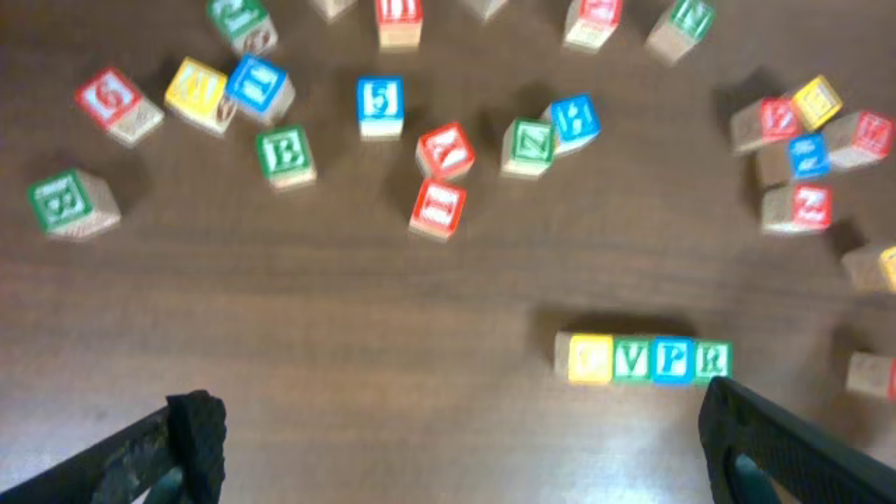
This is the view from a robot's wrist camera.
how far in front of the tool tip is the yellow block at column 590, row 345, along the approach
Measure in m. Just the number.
0.182
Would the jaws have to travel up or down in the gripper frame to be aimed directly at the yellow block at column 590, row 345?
down
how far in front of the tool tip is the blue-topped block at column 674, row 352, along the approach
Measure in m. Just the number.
0.185
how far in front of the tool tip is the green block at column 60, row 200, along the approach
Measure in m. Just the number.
0.191
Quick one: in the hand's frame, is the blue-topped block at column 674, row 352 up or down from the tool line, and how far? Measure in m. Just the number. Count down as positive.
0.131
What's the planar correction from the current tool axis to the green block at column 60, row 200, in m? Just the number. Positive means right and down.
-0.238, 0.021
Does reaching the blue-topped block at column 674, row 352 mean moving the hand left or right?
right
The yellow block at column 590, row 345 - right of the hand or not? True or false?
True.
